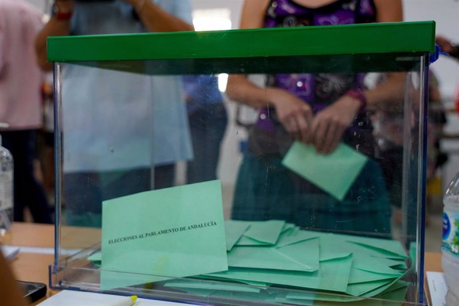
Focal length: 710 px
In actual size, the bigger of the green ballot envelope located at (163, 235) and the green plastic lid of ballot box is the green plastic lid of ballot box.
